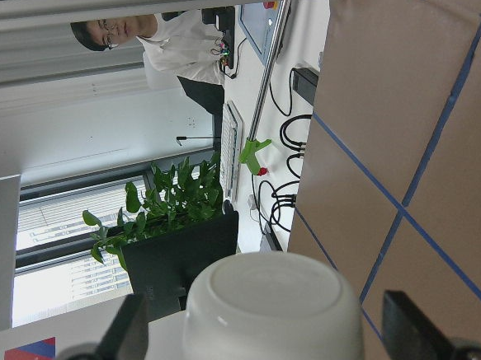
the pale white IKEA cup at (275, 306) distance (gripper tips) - 1.7 inches
